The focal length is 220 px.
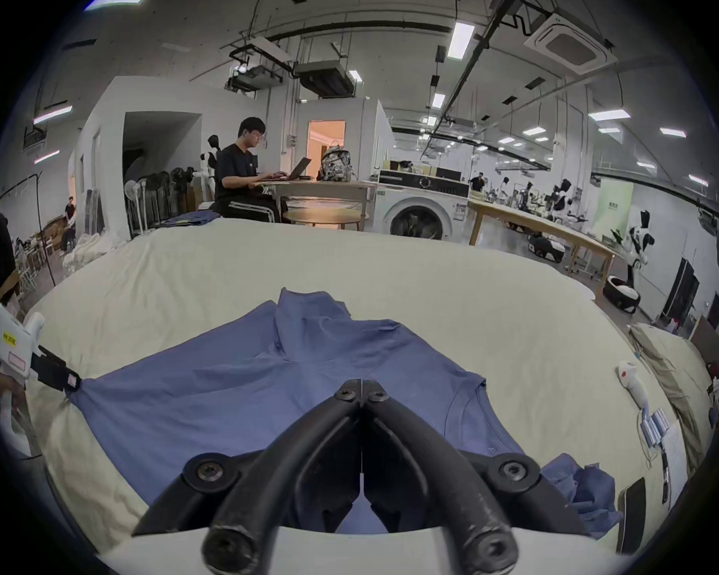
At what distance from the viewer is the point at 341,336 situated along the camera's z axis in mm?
333

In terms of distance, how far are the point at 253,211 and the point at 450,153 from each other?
7.774m

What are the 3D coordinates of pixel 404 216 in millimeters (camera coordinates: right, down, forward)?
(291, -461, 1363)

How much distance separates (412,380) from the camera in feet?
0.890

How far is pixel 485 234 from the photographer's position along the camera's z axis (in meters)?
4.277

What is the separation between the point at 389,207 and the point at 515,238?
4793 mm

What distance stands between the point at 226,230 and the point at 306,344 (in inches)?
30.19

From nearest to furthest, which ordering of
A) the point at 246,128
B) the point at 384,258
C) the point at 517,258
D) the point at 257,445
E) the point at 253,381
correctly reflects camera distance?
1. the point at 257,445
2. the point at 253,381
3. the point at 384,258
4. the point at 517,258
5. the point at 246,128

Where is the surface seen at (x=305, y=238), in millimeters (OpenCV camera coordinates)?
(-198, -178, 775)

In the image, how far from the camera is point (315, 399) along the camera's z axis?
239 millimetres

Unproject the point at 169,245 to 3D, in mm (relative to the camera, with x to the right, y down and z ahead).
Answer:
(-718, -156, 612)

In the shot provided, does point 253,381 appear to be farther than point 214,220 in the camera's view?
No

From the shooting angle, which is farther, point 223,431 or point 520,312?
point 520,312

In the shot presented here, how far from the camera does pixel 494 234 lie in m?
4.394

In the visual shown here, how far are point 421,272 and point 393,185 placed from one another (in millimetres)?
896

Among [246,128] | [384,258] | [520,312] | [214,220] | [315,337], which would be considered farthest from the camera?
[246,128]

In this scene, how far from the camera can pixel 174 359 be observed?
245mm

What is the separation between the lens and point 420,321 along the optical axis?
15.44 inches

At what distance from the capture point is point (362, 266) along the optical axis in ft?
1.926

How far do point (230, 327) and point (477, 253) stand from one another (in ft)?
2.834

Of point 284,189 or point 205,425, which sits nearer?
point 205,425

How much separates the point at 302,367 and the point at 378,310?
19.1 centimetres

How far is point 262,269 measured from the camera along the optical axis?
1.704 feet
